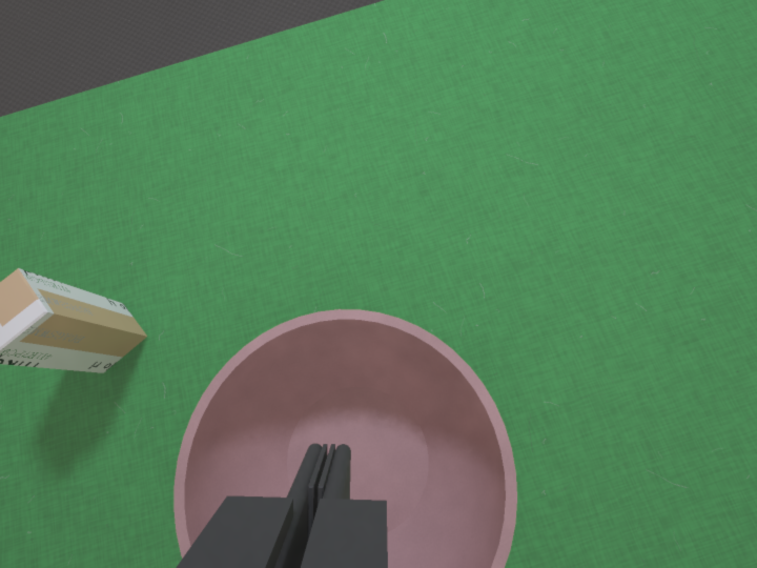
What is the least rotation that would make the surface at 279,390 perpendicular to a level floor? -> 37 degrees
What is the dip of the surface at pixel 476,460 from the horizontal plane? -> 64 degrees
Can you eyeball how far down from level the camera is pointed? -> 74 degrees
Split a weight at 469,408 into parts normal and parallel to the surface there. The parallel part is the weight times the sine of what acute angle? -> 72 degrees
